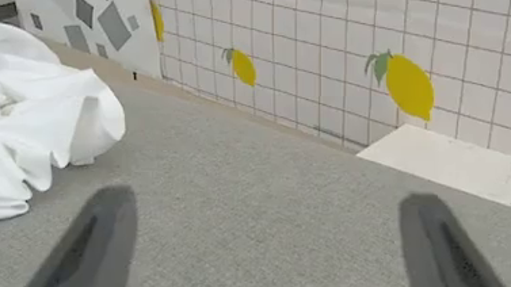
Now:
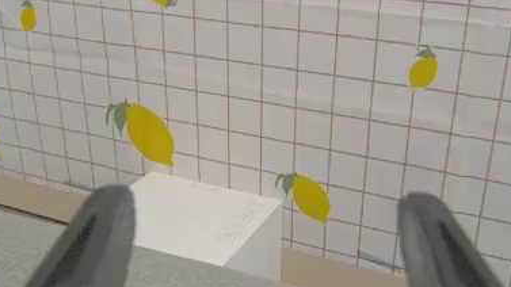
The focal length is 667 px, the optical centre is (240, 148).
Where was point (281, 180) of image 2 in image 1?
out of view
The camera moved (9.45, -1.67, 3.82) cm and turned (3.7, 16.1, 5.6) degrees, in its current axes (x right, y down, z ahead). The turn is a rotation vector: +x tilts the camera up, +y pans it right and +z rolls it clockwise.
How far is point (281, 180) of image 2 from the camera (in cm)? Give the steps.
Same point in image 1: out of view, so can't triangulate
Depth ≈ 90.6 cm
